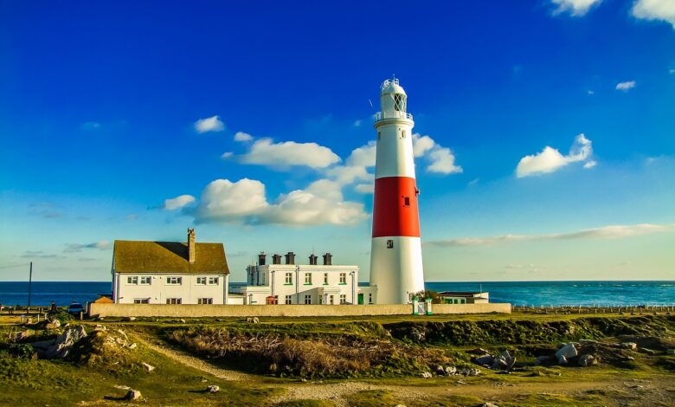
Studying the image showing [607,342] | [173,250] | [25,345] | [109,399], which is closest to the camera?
[109,399]

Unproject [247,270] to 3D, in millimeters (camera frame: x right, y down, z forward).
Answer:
(-8053, 6030, 55969)

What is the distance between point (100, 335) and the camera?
28391 millimetres

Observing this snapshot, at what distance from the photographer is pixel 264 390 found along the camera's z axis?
2553cm

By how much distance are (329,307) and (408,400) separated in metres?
21.1

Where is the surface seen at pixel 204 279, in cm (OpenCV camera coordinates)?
(-1024, 584, 4800)

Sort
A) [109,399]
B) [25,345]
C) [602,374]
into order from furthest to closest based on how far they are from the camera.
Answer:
[602,374] → [25,345] → [109,399]

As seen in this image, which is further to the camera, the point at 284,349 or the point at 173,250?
the point at 173,250

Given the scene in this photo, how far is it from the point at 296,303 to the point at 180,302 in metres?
9.92

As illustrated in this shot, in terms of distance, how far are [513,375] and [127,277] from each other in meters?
28.3

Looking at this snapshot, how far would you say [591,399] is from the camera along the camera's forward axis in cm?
2714

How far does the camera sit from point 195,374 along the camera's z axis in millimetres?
27812

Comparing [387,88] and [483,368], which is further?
[387,88]

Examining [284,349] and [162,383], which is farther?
[284,349]

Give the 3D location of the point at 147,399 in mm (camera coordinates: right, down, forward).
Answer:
(-7195, 7424, 23578)

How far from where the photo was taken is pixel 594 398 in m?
27.3

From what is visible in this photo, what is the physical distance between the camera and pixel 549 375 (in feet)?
105

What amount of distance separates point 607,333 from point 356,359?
25.9m

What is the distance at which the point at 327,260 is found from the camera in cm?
5581

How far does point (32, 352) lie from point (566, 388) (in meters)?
24.3

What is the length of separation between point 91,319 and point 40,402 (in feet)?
55.5

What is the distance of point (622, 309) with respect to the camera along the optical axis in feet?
204

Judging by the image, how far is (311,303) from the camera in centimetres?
5297
